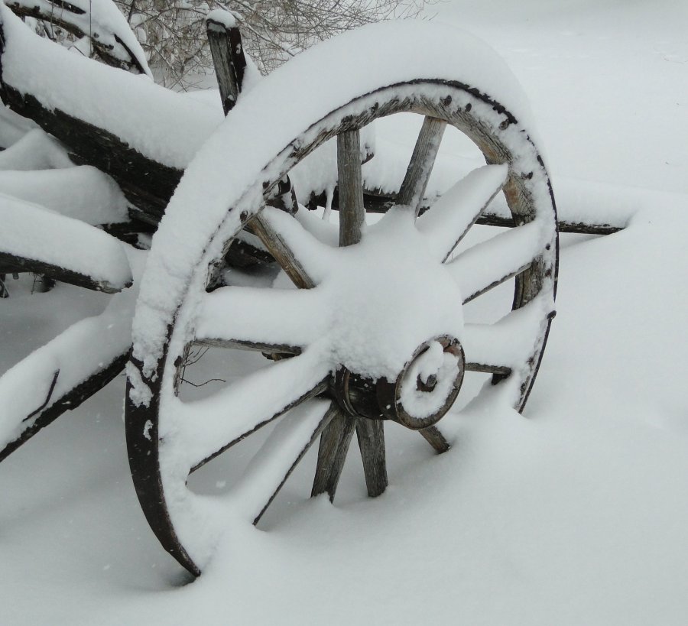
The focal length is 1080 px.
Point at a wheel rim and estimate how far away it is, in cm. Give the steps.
Position in the image: (314, 367)
Opposite edges: (146, 508), (528, 141)
Size in the image = √((528 - 146)² + (508 - 141)²) = 530 px
True size ≈ 100.5 cm
Depth = focal length · true size / size in the image = 1080 · 100.5 / 530 = 204.8 cm
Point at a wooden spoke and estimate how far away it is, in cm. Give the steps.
Position in the image: (247, 406)
Opposite edges: (178, 439), (325, 363)
Size in the image = √((325 - 178)² + (439 - 363)²) = 165 px
True size ≈ 30.4 cm
Depth = focal length · true size / size in the image = 1080 · 30.4 / 165 = 199.0 cm
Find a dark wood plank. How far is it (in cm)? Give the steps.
Position in the image: (487, 216)
Opposite edges: (310, 198), (620, 230)
Size in the image = √((620 - 310)² + (230 - 198)²) = 312 px
True size ≈ 84.2 cm
Depth = focal length · true size / size in the image = 1080 · 84.2 / 312 = 291.5 cm
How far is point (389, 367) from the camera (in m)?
2.024
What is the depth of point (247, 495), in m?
2.037
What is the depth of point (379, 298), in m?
2.047
